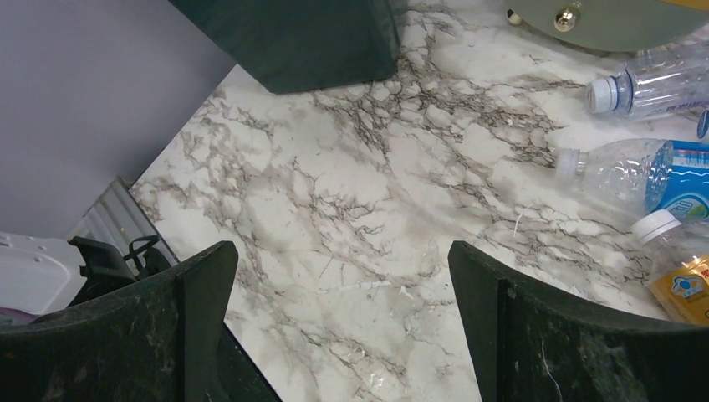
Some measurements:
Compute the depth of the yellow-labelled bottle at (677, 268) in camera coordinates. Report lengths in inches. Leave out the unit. 10.4
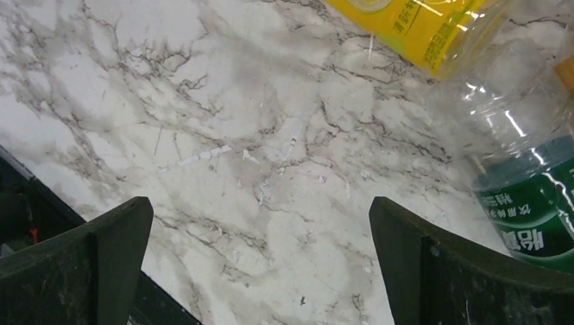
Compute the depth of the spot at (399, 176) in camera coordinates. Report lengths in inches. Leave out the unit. 10.6
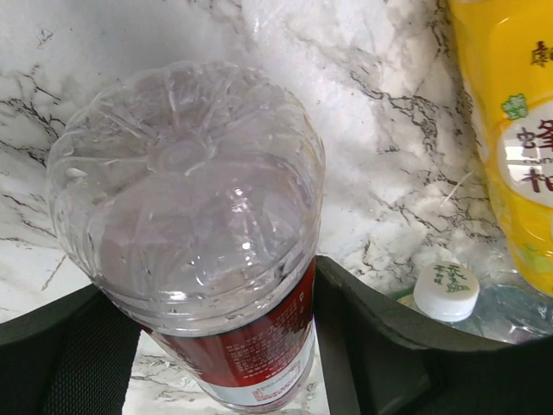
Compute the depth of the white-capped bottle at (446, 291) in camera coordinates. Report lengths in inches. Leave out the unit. 8.0
